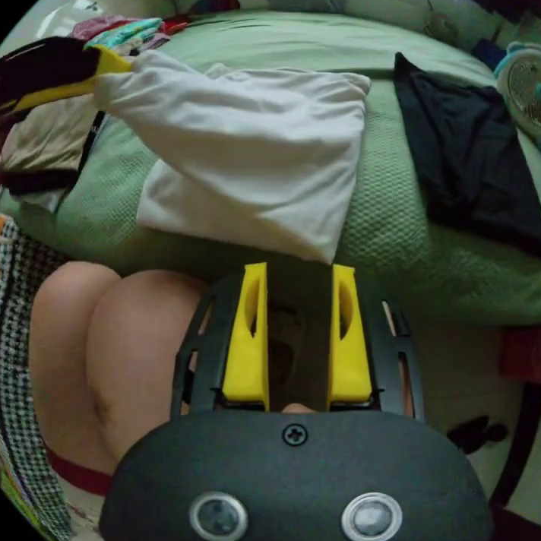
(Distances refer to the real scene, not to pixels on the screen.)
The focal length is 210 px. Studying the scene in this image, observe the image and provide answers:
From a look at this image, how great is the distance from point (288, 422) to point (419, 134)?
1.125ft

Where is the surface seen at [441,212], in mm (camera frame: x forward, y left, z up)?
(174, -179, 63)

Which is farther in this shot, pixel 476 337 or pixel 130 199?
pixel 476 337

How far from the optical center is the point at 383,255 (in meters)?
0.204

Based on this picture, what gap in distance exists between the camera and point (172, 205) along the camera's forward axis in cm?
23.7

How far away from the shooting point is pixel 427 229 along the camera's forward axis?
0.620 feet

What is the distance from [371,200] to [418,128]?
163mm

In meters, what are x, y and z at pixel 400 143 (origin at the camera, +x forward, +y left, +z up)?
(0.220, -0.167, 0.171)

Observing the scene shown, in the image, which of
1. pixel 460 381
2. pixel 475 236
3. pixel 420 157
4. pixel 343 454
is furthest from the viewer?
pixel 460 381

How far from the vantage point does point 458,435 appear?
43.5 cm

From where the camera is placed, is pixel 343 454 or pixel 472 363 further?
pixel 472 363

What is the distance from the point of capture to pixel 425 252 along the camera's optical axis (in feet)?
0.628

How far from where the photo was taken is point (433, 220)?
18.4cm

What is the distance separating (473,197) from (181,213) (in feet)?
1.121

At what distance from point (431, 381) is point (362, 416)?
813 mm

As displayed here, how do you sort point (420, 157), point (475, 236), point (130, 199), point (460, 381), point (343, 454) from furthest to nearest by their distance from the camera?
point (460, 381) > point (130, 199) > point (420, 157) > point (475, 236) > point (343, 454)

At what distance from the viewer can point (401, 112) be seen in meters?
0.235

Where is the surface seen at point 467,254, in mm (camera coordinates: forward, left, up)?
(178, -227, 19)

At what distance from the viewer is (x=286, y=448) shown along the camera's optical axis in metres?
0.041

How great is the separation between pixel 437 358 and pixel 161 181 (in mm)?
904

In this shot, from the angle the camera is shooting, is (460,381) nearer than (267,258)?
No

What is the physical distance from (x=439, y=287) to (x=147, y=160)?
43.7 centimetres

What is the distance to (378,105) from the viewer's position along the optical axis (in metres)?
0.245
